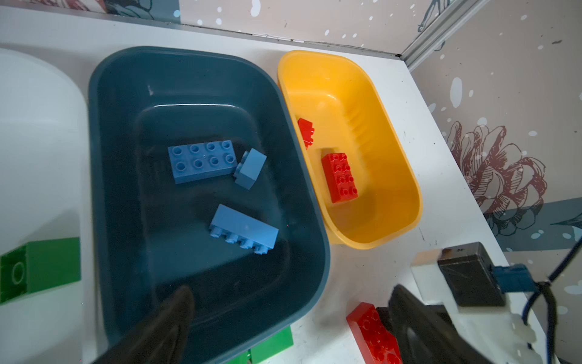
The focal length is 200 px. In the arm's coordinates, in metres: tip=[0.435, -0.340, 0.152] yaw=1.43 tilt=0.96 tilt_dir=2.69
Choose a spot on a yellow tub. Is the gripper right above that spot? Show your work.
Yellow tub: at (328, 89)
Where the gripper would land: (234, 286)
Gap right in the picture ≈ 0.122 m
Gap up in the picture ≈ 0.276 m
Picture right, in the arm's axes = (cos(yaw), sin(yaw)) = (cos(1.43), sin(1.43)) = (0.140, 0.990)
Picture up, in the arm's axes = (-sin(yaw), cos(yaw)) = (-0.990, 0.140)
Move = gap right × picture right + gap up × picture up = 0.122 × (0.140, 0.990) + 0.276 × (-0.990, 0.140) = (-0.256, 0.159) m
Goal = tip + move = (0.435, -0.340) + (-0.256, 0.159) = (0.179, -0.181) m
Distance to move = √((-0.256)² + 0.159²) = 0.301 m
Lined up (within 0.02 m)? 0.301 ≥ 0.02, so no
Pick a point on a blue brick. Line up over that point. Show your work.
Blue brick: at (243, 229)
Where the gripper would land: (234, 286)
Gap right in the picture ≈ -0.002 m
Gap up in the picture ≈ 0.047 m
Picture right, in the arm's axes = (cos(yaw), sin(yaw)) = (cos(1.43), sin(1.43)) = (0.140, 0.990)
Picture up, in the arm's axes = (-sin(yaw), cos(yaw)) = (-0.990, 0.140)
Move = gap right × picture right + gap up × picture up = -0.002 × (0.140, 0.990) + 0.047 × (-0.990, 0.140) = (-0.047, 0.005) m
Goal = tip + move = (0.435, -0.340) + (-0.047, 0.005) = (0.388, -0.335) m
Distance to move = √((-0.047)² + 0.005²) = 0.047 m
Lined up before the move (within 0.02 m)? 0.047 ≥ 0.02, so no
